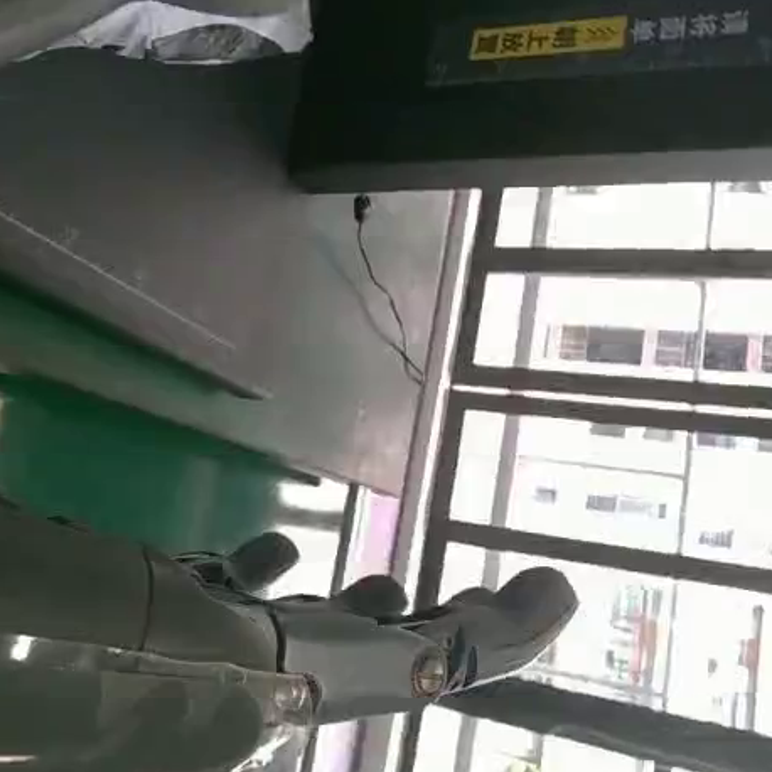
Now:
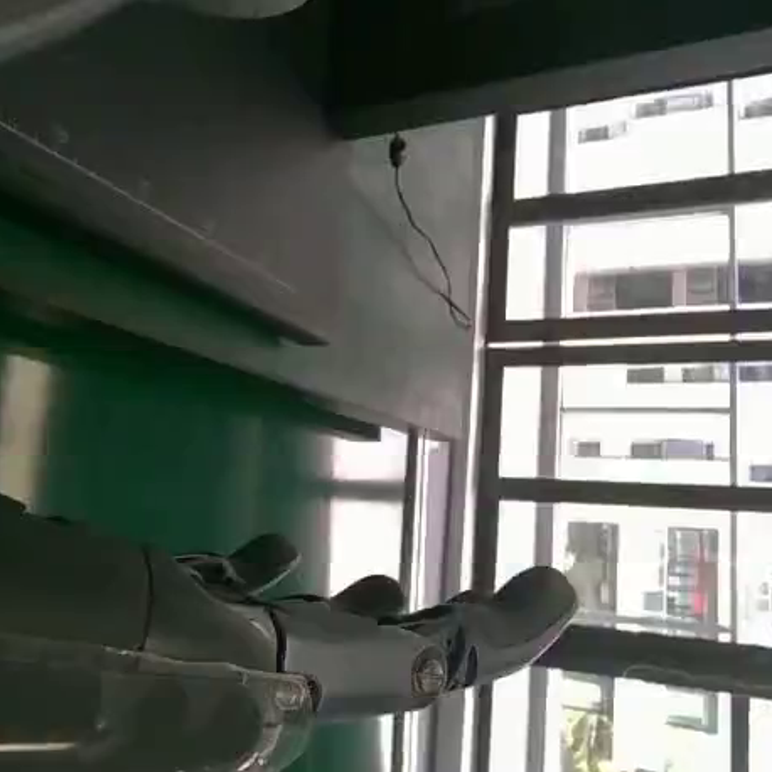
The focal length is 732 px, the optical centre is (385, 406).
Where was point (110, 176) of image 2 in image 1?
[35, 226]
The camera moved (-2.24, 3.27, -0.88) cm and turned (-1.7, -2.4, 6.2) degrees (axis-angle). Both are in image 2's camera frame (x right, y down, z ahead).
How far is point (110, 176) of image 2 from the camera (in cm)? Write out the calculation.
Match in image 1: (35, 226)
Lens distortion: small
Without the rotation = (35, 226) rotated by (1.7, 2.4, -6.2) degrees = (51, 243)
Parallax in y = 243 - 176 = 67 px
Pixels from centre = 243 - 406 = -163 px
Depth = (focal length × move down - pixels from centre × move ahead) / parallax = (732 × 3.27 - (-163) × (-0.88)) / 67 = (2393.64 - 143.44) / 67 = 2250.2 / 67 = 33.6 cm
